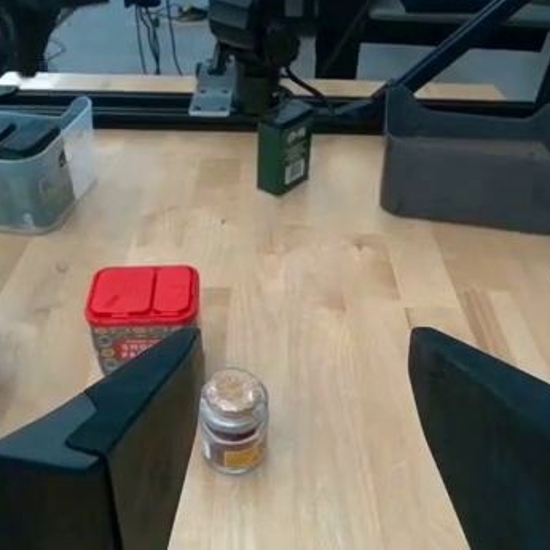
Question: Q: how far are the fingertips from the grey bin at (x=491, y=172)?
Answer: 41.9cm.

